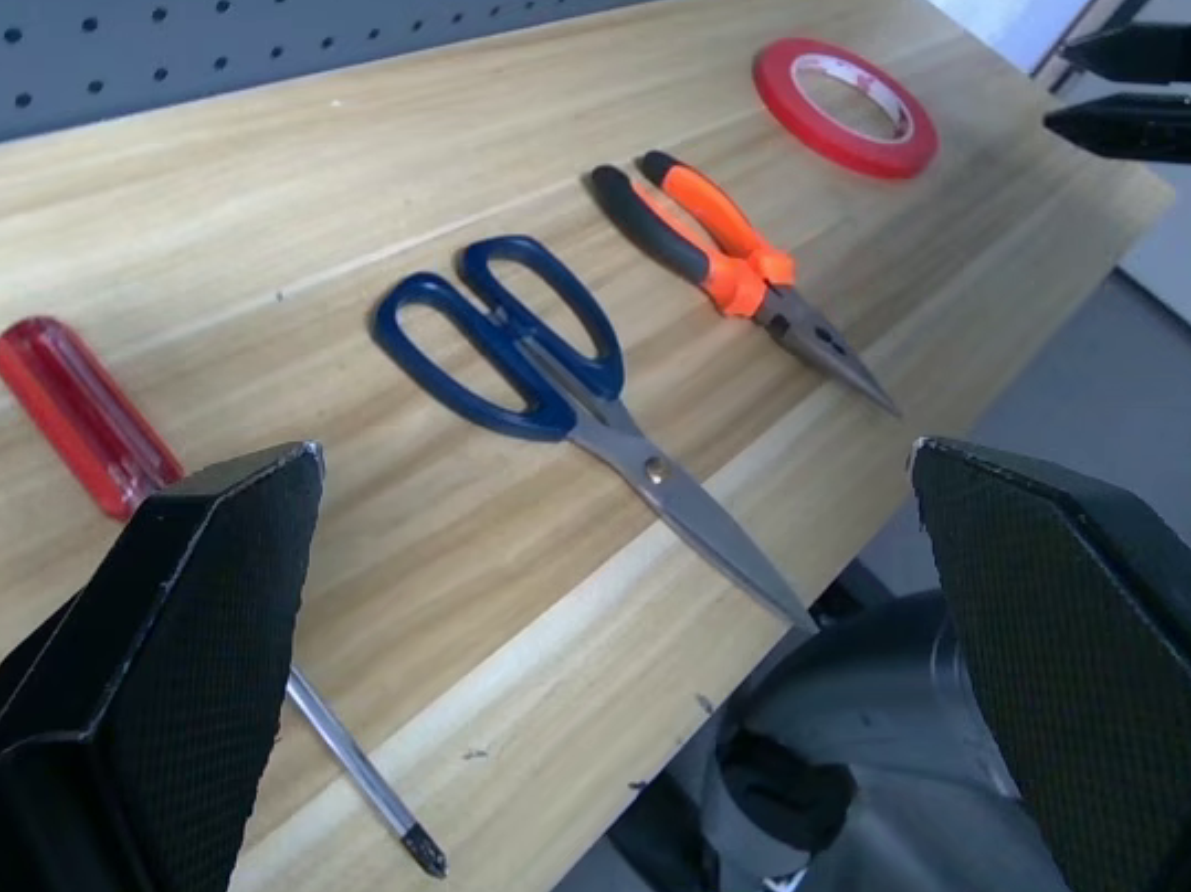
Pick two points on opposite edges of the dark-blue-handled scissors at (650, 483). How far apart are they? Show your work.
Real size ≈ 16.2 cm
Edge pixels: (448, 281), (782, 615)
Size in the image = √((782 - 448)² + (615 - 281)²) = 472 px
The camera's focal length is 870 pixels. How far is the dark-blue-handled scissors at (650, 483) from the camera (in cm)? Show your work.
Distance = focal length × real size / size in the image = 870 × 16.2 / 472 = 29.9 cm
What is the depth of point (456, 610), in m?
0.257
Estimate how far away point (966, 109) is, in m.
0.572
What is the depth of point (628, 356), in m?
0.339
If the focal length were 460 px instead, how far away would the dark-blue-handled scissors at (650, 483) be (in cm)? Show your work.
Distance = focal length × real size / size in the image = 460 × 16.2 / 472 = 15.8 cm
